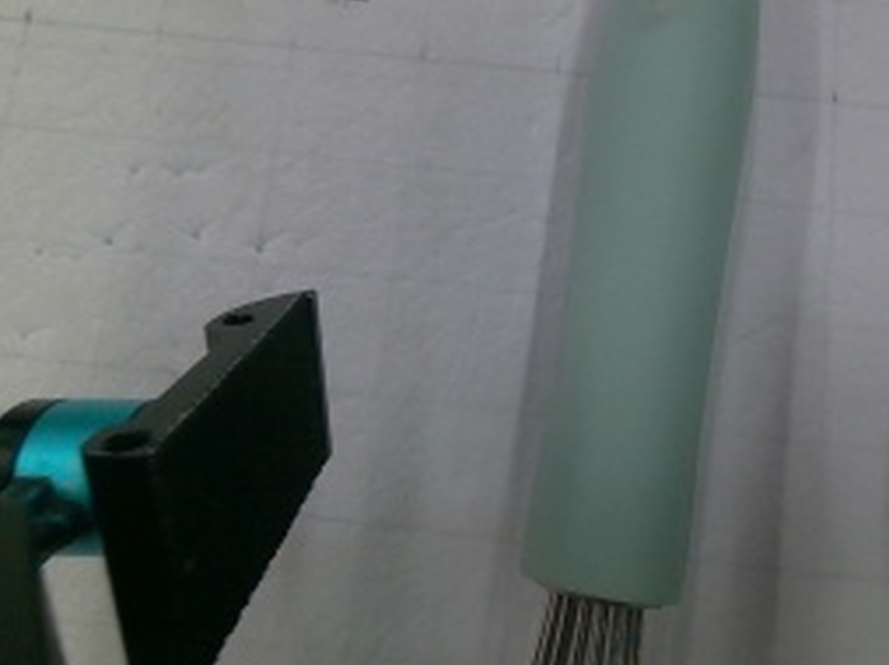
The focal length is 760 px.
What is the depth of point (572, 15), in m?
0.135
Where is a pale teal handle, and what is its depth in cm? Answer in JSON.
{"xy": [677, 54], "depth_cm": 11.2}
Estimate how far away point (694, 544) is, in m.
0.122
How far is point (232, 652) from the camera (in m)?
0.118
